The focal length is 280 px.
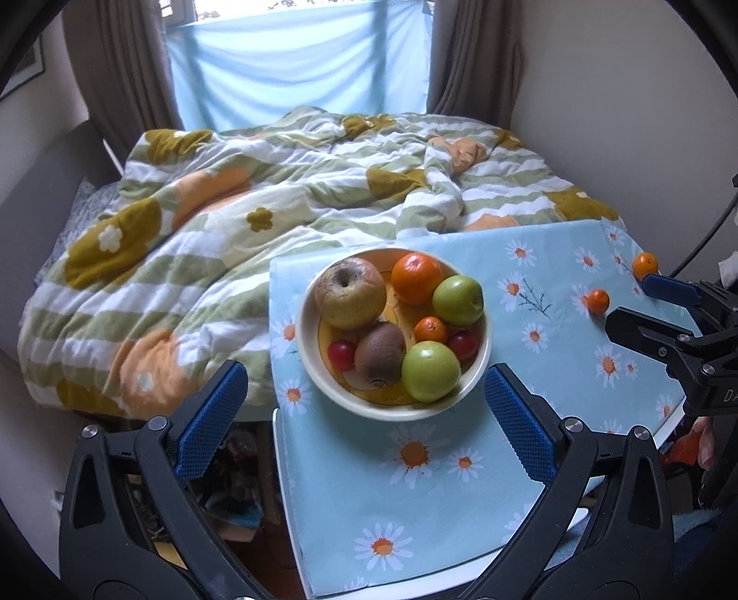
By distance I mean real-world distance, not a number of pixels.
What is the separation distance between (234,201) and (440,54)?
1.188 m

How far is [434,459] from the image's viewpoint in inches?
8.84

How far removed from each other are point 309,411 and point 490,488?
196 millimetres

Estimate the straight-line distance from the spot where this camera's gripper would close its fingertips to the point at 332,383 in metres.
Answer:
0.140

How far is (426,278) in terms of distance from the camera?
29.3 centimetres

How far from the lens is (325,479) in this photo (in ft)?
0.694

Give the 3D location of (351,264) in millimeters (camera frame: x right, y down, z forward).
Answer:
(-16, -18, 278)

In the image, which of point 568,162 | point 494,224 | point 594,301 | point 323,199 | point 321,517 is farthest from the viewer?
point 568,162

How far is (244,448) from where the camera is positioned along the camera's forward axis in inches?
26.03

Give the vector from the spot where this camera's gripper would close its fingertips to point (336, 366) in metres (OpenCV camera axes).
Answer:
(-0.029, 0.045, 0.131)

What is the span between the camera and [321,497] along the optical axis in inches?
7.90

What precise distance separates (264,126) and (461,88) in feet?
3.237

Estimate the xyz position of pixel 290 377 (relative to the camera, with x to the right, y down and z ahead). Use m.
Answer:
(-0.079, 0.098, 0.275)

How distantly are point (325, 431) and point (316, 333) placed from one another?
10.3cm

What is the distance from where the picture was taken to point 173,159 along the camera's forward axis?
70.1 centimetres

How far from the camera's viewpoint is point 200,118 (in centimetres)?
110.6

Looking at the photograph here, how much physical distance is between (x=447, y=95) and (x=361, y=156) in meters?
0.725

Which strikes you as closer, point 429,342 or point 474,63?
point 429,342

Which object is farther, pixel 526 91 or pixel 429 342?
pixel 526 91

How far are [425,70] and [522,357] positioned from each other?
5.054 ft

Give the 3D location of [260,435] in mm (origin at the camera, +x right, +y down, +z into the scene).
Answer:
(-307, 439, 689)

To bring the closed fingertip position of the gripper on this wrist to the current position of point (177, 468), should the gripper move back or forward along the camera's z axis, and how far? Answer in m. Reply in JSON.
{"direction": "back", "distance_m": 0.080}

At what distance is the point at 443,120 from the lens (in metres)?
1.138

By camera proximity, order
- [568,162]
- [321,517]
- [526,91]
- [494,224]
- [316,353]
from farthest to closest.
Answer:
1. [526,91]
2. [568,162]
3. [494,224]
4. [316,353]
5. [321,517]

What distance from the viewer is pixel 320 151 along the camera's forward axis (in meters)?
0.918

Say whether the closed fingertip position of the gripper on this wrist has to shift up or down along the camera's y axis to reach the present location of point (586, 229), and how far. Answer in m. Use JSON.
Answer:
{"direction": "up", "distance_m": 0.140}

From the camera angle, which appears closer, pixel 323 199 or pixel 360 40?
pixel 323 199
